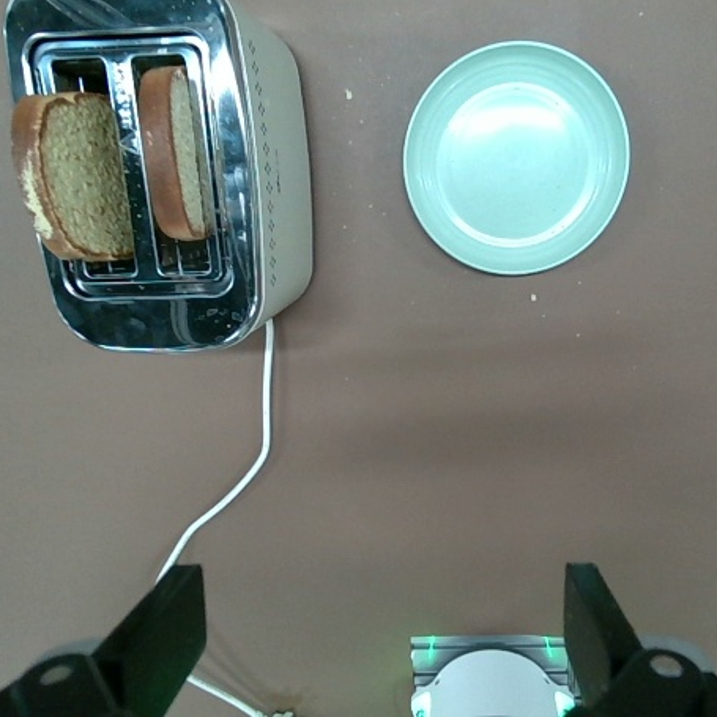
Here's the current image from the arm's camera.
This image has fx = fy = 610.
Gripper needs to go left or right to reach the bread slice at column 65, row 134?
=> Left.
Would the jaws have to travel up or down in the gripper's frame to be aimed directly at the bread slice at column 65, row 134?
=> Up.
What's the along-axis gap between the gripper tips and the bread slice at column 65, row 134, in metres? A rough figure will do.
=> 0.22 metres.
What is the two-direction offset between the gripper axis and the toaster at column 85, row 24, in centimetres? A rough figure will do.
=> Left: 20 centimetres and up: 24 centimetres.
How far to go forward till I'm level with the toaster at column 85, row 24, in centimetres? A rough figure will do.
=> 23 centimetres.
